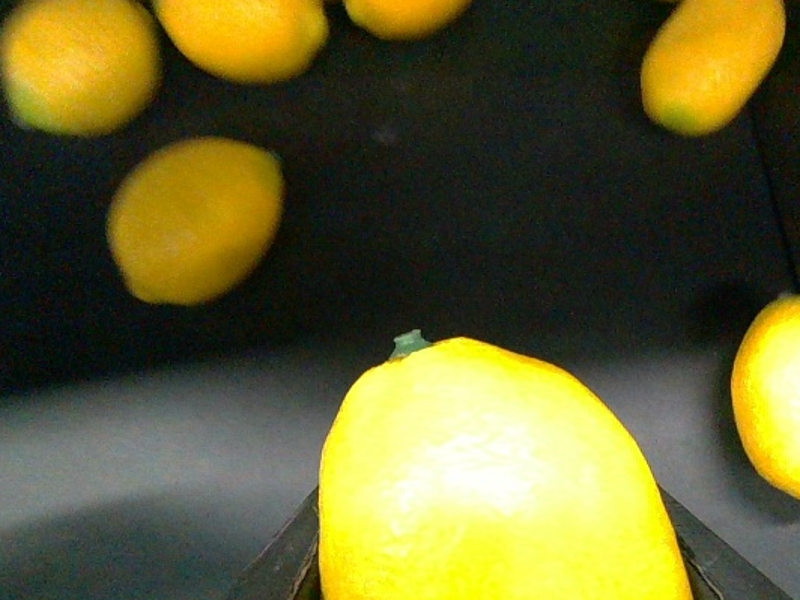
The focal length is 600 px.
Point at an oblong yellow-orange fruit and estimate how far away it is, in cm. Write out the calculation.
Position in the image: (712, 57)
Opposite edges: (642, 66), (770, 66)
Size in the image = 770 - 642 = 128 px
True size ≈ 6.0 cm
Distance from the camera = focal length × true size / size in the image = 600 × 6.0 / 128 = 28.1 cm
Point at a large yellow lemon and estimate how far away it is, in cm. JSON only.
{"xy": [504, 554], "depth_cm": 6.8}
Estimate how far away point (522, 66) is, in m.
0.339
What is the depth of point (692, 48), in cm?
28.7
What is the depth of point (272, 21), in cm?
30.2
